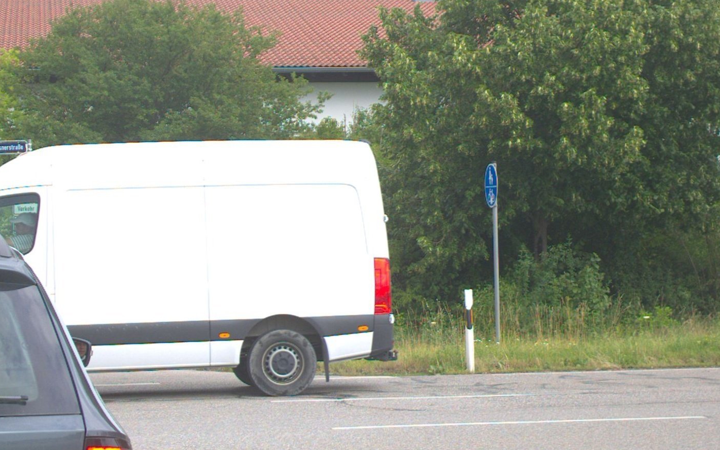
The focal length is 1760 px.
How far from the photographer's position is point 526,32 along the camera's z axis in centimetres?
3220

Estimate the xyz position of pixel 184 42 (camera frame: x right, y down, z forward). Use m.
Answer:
(-3.57, -3.68, 35.88)

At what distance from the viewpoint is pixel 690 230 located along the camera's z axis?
1230 inches

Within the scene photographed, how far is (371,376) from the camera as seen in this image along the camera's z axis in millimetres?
17956

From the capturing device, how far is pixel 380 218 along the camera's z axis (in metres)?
18.1

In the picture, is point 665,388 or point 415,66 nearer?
point 665,388

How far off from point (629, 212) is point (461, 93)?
3.59 meters

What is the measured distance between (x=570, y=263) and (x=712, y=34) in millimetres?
4463

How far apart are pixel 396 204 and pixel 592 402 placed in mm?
2906

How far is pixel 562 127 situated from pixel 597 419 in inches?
604

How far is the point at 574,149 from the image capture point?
2864 centimetres

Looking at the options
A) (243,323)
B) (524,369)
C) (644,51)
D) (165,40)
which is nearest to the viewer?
(243,323)

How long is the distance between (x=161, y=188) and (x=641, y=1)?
1386cm

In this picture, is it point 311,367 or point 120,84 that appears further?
point 120,84

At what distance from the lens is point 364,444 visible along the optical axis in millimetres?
13024

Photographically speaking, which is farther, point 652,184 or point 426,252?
point 652,184

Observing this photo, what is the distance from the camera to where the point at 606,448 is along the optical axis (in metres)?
12.3

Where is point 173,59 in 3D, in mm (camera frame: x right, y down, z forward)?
(-3881, -3405, 36624)

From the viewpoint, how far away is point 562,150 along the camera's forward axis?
29.5 metres

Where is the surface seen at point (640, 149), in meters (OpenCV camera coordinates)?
(4.52, -1.21, 28.52)

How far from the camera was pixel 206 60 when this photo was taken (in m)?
36.2

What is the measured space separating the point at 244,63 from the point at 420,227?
18.2m

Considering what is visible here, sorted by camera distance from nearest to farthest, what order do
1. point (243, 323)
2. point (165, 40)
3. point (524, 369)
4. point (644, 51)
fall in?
1. point (243, 323)
2. point (524, 369)
3. point (644, 51)
4. point (165, 40)
